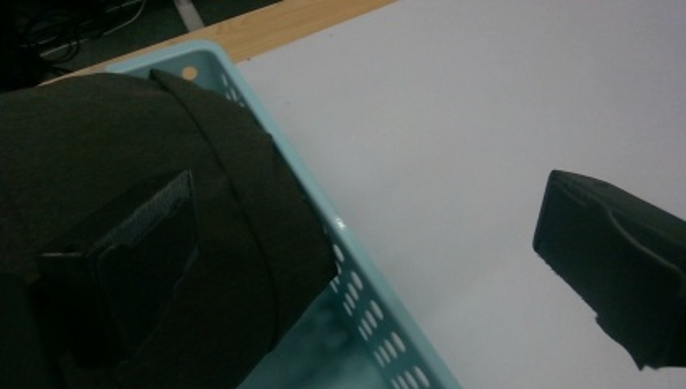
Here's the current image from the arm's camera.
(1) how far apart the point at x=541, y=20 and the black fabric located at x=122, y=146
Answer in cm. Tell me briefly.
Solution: Approximately 44.5 centimetres.
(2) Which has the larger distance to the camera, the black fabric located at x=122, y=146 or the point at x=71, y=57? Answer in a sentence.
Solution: It's the point at x=71, y=57.
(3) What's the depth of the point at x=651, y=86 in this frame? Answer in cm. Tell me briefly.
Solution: Roughly 33.9 centimetres from the viewpoint.
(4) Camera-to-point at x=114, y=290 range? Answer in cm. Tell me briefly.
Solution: Around 5.8 centimetres.
